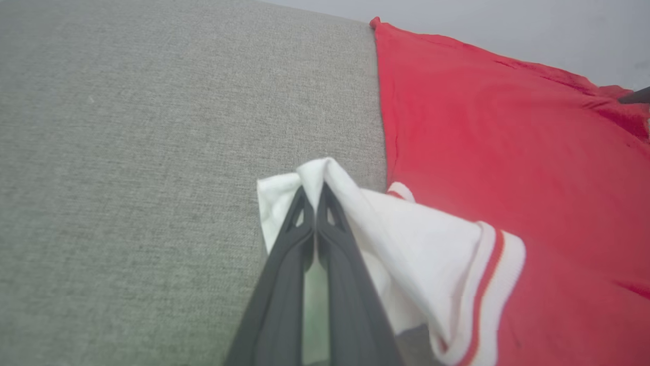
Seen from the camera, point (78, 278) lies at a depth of 10.1 cm.
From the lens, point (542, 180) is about 18.2 cm away.
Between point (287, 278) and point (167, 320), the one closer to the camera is point (287, 278).
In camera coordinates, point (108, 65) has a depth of 17.2 cm.
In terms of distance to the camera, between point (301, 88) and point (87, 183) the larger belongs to point (301, 88).
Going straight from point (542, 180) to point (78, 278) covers 27.1 cm.
